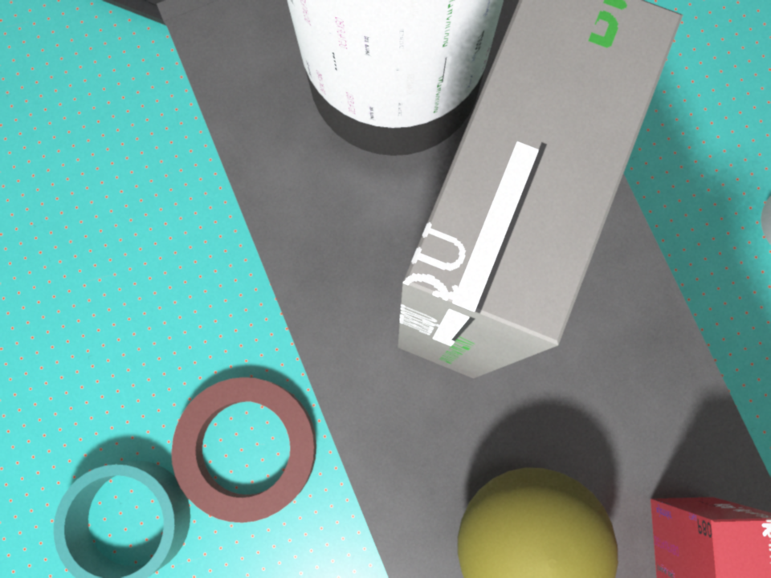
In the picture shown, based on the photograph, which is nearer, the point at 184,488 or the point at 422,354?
the point at 422,354

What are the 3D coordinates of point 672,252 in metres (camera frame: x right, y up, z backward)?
(0.247, 0.031, -0.670)

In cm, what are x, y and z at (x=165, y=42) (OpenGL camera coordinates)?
(-19.9, 22.3, -70.4)

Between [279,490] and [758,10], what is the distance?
1.953ft

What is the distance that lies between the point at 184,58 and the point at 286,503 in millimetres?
362

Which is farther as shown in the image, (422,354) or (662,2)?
(662,2)

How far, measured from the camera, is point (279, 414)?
629mm

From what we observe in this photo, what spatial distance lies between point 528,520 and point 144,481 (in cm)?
38.4

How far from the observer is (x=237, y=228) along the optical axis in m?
0.677

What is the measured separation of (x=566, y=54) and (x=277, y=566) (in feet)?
1.777

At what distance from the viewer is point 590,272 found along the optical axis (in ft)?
1.254

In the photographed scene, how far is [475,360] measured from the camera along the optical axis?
0.289m

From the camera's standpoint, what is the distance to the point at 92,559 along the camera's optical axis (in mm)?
616

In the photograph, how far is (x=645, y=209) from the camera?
0.676 m

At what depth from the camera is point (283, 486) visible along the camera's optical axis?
620 millimetres

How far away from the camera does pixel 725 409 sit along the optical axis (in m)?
0.372

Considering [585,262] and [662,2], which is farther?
[662,2]

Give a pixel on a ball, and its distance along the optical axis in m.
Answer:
[536, 529], 0.302 m
